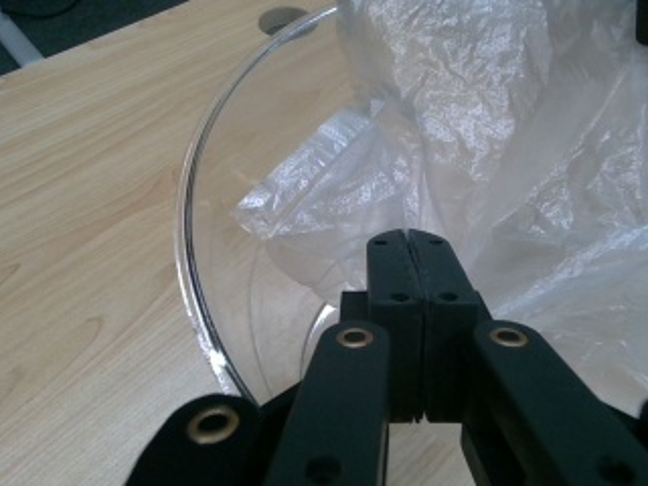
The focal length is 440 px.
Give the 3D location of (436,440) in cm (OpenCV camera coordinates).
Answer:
(5.5, 9.6, 21.0)

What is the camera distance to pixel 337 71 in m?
0.361

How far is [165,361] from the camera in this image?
23.7cm

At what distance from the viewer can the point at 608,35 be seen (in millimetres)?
140

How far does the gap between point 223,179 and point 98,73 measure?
6.24 inches

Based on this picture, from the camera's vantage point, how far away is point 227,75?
36.2cm

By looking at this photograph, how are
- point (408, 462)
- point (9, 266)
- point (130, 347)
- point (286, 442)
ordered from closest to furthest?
point (286, 442)
point (408, 462)
point (130, 347)
point (9, 266)

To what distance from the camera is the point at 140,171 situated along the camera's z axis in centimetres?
30.8

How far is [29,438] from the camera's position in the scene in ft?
0.717

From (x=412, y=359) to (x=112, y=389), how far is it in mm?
200

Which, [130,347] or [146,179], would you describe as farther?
[146,179]

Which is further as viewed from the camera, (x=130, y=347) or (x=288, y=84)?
(x=288, y=84)

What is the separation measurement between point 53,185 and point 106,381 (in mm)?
146

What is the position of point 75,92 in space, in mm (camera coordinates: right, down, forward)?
(-189, -116, 353)

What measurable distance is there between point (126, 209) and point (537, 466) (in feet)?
0.944

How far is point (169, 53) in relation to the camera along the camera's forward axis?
378 millimetres

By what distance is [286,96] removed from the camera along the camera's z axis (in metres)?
0.346

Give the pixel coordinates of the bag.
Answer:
(590, 183)
